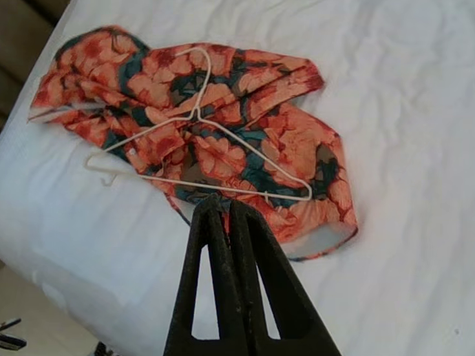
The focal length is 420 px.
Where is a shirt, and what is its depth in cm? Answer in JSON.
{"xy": [297, 143], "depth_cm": 60.2}
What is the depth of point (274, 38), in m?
0.687
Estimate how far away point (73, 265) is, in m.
0.748
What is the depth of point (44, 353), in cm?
148.4
